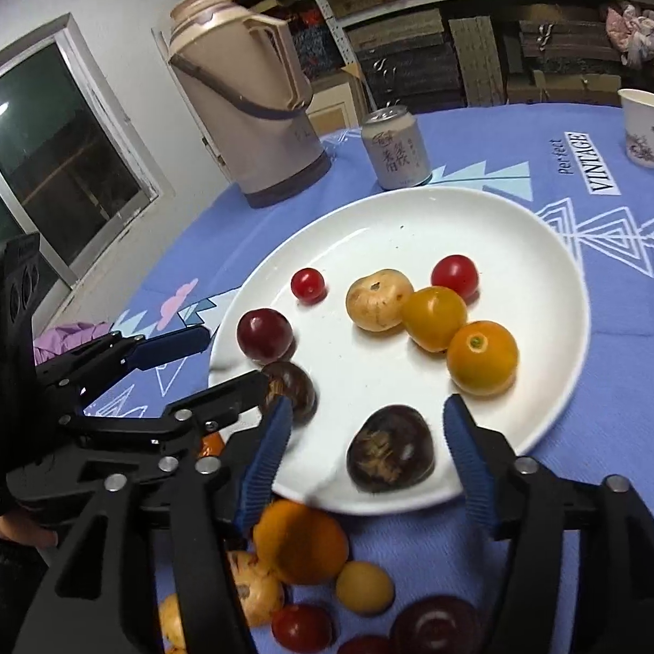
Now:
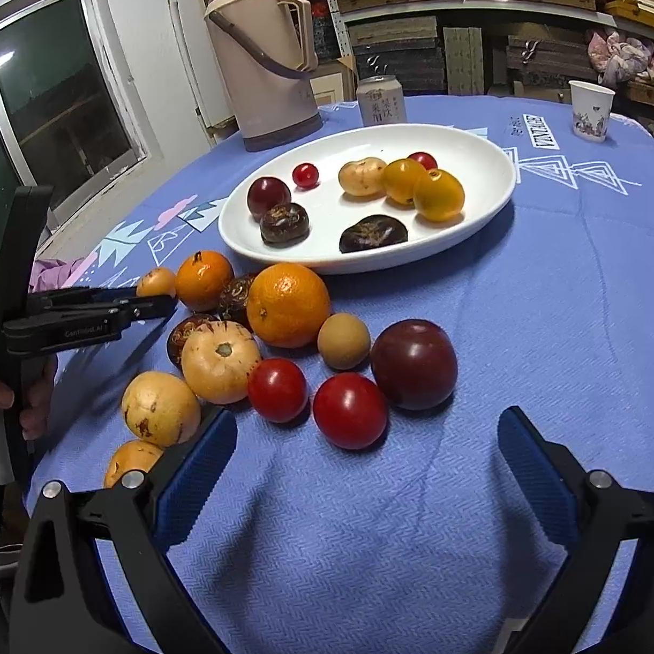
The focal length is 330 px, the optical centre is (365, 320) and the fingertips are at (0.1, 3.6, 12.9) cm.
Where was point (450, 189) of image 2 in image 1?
[499, 365]
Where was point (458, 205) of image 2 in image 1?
[510, 374]
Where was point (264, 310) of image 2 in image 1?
[273, 570]
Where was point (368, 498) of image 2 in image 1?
out of view
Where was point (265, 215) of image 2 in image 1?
[262, 367]
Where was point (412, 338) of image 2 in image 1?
[434, 637]
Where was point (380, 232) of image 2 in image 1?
[395, 457]
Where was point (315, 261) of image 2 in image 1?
[322, 495]
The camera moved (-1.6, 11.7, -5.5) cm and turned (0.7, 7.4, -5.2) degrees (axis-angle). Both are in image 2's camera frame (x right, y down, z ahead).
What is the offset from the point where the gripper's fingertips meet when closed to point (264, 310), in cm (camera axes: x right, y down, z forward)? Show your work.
Same point in image 1: (273, 570)
Lens distortion: too large to triangulate
Depth ≈ 16.2 cm
Right of the camera ≈ -5.2 cm
Down from the camera ≈ -0.5 cm
From the fingertips = (right, down, depth) − fingertips = (-5.2, -0.5, 16.2) − (0.1, 3.6, 12.9) = (-5.3, -4.1, 3.3) cm
Between the fingers? no
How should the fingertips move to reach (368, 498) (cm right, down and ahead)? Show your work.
Same point in image 1: out of view, so can't triangulate
Depth ≈ 12.4 cm
Right of the camera ≈ 0.1 cm
Down from the camera ≈ 7.5 cm
From the fingertips = (right, down, depth) − fingertips = (0.1, 7.5, 12.4) − (0.1, 3.6, 12.9) = (0.0, 3.9, -0.5) cm
Between the fingers? no
